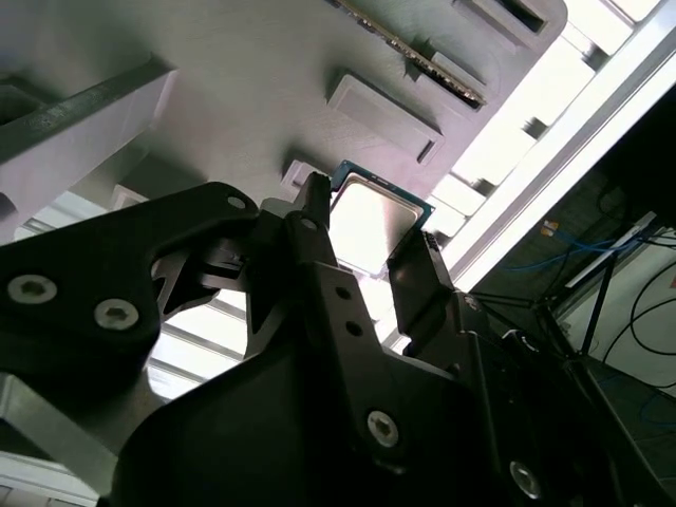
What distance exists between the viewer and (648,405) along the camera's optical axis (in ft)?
5.560

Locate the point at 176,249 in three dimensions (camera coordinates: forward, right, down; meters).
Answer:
(0.090, -0.035, 0.000)

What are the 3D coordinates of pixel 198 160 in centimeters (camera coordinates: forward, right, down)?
(22.1, -7.4, -4.8)

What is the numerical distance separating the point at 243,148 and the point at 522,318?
134.2cm

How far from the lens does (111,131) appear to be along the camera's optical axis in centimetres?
15.7

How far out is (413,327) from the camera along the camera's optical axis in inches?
5.25

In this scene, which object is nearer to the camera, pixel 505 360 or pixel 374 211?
pixel 505 360

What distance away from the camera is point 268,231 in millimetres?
114

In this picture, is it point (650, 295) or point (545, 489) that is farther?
point (650, 295)

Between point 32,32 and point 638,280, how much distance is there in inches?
55.49

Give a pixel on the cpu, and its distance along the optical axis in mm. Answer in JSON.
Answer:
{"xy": [370, 218], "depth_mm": 150}

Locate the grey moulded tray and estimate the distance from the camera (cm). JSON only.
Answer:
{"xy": [243, 85], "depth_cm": 19.9}

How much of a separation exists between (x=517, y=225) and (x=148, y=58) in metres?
0.217

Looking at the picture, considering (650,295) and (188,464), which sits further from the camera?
(650,295)

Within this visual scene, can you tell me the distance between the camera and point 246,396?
65mm

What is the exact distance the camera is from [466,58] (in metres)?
0.193

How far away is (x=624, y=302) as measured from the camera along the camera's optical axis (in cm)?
121.7

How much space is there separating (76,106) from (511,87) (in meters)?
0.185

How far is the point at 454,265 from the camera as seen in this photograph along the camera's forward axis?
0.878 feet
